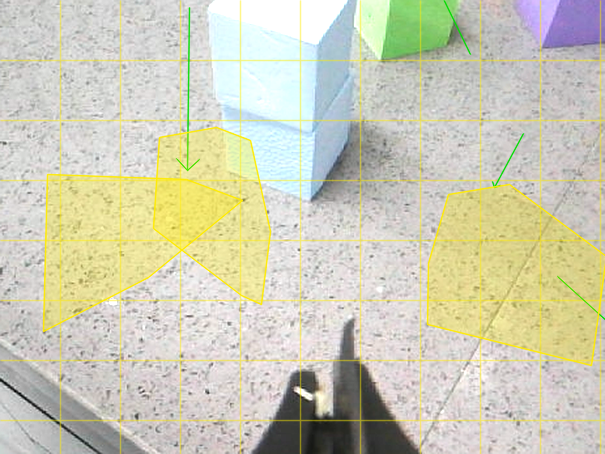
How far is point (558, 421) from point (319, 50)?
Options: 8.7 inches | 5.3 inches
8.7 inches
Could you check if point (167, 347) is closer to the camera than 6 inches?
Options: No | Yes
No
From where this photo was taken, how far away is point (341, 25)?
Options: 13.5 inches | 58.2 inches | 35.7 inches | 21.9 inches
13.5 inches
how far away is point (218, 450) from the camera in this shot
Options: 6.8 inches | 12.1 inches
12.1 inches
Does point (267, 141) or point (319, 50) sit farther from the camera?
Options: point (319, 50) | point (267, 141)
point (267, 141)
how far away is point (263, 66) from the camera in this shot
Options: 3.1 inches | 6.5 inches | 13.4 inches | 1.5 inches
13.4 inches
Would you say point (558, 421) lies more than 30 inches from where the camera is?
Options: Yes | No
No
